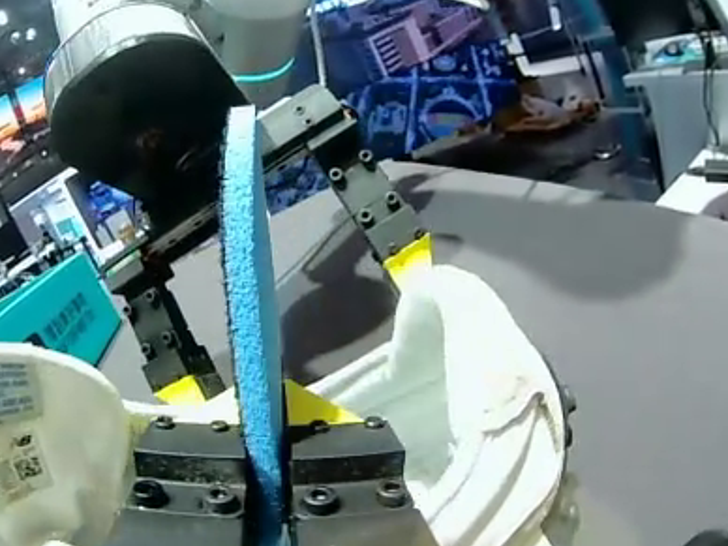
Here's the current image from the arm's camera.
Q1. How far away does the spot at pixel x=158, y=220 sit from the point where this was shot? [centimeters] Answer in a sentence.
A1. Measured from the camera, the spot at pixel x=158, y=220 is 16.0cm away.

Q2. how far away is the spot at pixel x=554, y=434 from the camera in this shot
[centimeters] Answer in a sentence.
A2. Measured from the camera, the spot at pixel x=554, y=434 is 8.9cm away.

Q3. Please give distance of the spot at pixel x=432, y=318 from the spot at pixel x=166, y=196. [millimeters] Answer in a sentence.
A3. The actual distance between the spot at pixel x=432, y=318 and the spot at pixel x=166, y=196 is close to 123mm.

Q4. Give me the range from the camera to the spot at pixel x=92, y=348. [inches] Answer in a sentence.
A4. In this image, the depth of the spot at pixel x=92, y=348 is roughly 17.8in.

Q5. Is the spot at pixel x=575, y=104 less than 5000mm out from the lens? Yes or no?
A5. Yes

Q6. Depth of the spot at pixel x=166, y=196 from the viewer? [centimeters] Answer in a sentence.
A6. Along the camera's viewing axis, the spot at pixel x=166, y=196 is 15.5cm out.

